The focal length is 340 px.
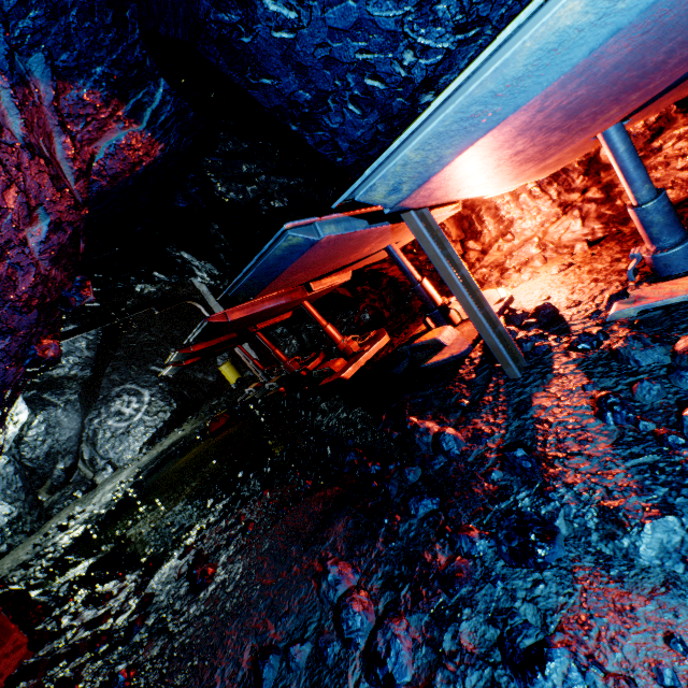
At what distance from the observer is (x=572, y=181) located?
4965 millimetres

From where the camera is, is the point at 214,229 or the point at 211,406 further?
the point at 211,406

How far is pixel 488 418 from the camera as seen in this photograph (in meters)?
2.93

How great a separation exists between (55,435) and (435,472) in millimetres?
15439

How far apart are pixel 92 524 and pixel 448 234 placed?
1102 centimetres

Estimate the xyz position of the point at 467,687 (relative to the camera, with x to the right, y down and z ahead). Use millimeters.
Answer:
(537, 1498, 1500)

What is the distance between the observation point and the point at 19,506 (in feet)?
36.0

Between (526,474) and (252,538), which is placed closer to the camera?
(526,474)

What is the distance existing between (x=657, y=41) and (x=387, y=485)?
309 centimetres

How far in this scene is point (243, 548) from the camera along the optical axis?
356 centimetres

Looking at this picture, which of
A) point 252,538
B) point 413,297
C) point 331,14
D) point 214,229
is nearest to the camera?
point 331,14

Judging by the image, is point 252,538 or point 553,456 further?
point 252,538

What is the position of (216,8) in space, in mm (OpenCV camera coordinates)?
(-446, -1176, 1204)

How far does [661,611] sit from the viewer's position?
1375mm

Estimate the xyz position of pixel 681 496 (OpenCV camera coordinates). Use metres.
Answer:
(1.60, 0.72, 1.63)

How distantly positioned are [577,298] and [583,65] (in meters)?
2.82

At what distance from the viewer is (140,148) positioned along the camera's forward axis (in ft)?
6.83

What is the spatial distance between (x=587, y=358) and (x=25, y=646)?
6.44 m

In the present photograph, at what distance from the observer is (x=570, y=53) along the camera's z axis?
1.34 m

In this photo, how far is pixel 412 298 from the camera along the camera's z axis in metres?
8.16

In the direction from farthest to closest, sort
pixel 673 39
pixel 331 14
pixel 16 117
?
pixel 673 39 > pixel 16 117 > pixel 331 14

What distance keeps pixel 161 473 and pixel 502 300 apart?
10.2 metres

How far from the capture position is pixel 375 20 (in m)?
1.26
